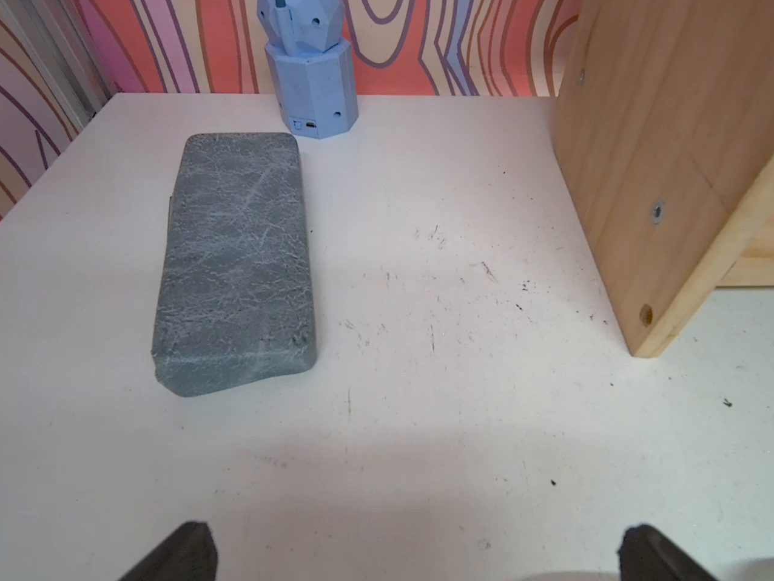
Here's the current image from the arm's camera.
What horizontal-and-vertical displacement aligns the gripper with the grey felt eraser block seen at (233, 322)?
Left by 3.3 in, then up by 0.2 in.

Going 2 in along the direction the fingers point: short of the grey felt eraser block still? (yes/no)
Yes.

